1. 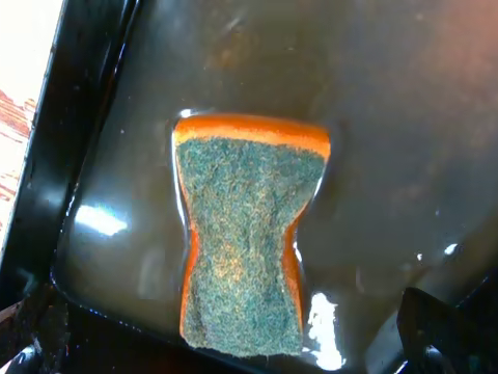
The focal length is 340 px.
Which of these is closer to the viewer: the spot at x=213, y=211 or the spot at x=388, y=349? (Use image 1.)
The spot at x=213, y=211, I think.

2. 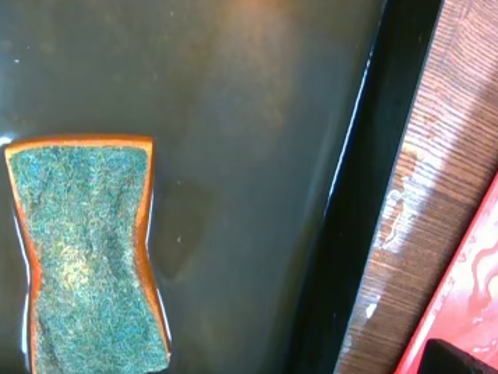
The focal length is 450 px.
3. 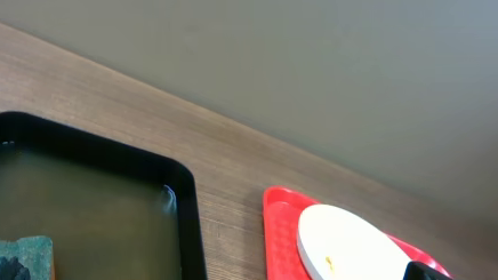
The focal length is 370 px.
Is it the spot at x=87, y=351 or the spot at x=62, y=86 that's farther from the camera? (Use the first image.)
My answer is the spot at x=87, y=351.

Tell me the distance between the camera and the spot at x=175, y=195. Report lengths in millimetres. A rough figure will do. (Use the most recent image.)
368 mm.

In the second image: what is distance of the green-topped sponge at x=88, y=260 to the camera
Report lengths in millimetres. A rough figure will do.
163 mm or so.

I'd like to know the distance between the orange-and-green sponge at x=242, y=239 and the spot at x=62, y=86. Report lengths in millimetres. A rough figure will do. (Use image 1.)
It comes to 79 mm.

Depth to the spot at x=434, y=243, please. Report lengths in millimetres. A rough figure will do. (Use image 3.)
630 mm or so.

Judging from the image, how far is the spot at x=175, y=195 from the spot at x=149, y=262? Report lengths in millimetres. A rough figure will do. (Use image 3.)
It's about 85 mm.

